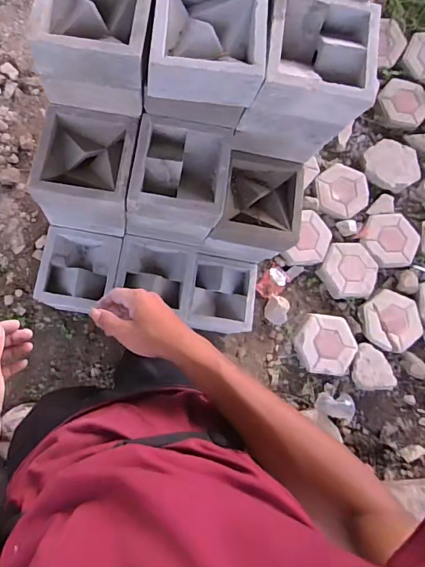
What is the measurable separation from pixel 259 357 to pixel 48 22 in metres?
1.227

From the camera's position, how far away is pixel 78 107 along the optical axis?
841mm

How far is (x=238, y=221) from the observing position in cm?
101.5

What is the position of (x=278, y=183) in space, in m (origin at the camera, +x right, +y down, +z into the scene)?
(0.160, -0.254, 1.059)

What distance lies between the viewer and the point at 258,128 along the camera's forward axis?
87.8 cm

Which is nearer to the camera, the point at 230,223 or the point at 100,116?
the point at 100,116

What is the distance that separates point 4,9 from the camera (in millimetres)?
1523

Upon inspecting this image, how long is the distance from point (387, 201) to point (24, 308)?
4.602ft

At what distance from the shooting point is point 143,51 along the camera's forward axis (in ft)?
2.221

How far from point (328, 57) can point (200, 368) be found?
2.032 feet

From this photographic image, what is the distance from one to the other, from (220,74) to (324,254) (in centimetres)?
101.7

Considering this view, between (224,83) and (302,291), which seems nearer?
(224,83)

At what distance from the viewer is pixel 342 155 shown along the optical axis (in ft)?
5.679

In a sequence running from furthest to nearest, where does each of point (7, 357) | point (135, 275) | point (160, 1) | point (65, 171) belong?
point (135, 275) → point (65, 171) → point (160, 1) → point (7, 357)

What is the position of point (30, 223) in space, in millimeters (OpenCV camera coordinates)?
(-674, -226, 1471)

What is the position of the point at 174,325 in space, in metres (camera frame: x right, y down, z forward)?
(-0.048, 0.046, 0.507)

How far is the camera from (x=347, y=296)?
1.630 meters

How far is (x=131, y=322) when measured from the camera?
1.668 feet

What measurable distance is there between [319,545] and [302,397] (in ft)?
4.425

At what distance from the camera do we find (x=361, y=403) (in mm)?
1613

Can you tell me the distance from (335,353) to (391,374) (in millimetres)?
222

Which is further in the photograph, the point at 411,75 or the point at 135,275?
the point at 411,75

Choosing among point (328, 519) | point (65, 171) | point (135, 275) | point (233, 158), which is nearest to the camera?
point (328, 519)
